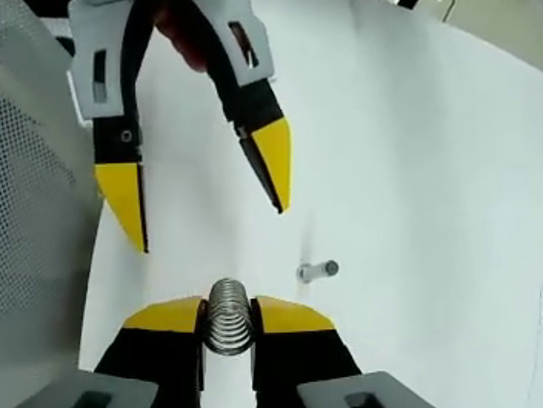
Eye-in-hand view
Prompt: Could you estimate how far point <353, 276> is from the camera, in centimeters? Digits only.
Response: 29.1

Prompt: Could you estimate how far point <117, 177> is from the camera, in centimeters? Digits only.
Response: 13.7

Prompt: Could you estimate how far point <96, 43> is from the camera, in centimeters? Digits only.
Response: 11.9

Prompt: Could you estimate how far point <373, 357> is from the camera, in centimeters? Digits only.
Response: 27.3

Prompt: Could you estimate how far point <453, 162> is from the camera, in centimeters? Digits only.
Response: 36.1

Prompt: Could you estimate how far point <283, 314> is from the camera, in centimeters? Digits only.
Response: 9.8

